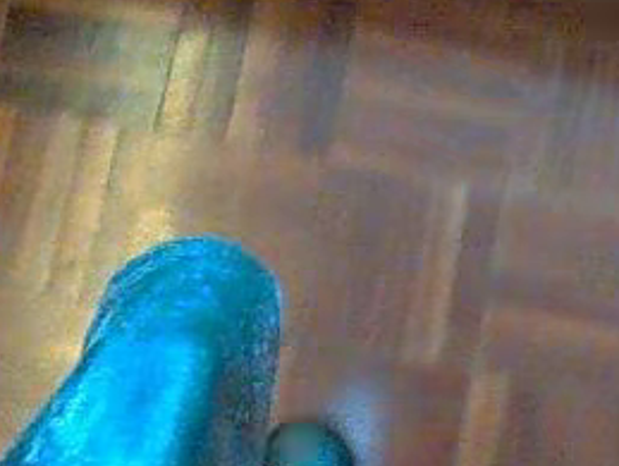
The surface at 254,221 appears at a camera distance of 28.1 inches.
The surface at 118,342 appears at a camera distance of 3.0 inches.
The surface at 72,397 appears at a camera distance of 2.8 inches.
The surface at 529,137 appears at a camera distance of 27.2 inches.
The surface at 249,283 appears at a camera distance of 3.6 inches.
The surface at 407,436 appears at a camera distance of 26.9 inches.
